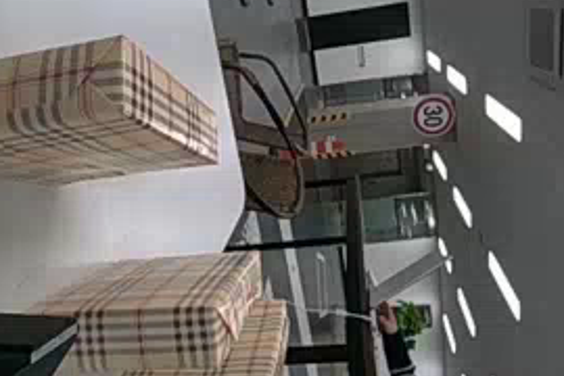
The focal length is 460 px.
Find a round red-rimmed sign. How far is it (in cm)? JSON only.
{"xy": [433, 122], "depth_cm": 485.4}
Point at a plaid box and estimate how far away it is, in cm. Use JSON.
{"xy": [59, 115], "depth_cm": 16.1}
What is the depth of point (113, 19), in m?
0.377
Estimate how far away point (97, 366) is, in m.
0.215
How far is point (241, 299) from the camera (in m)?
0.250
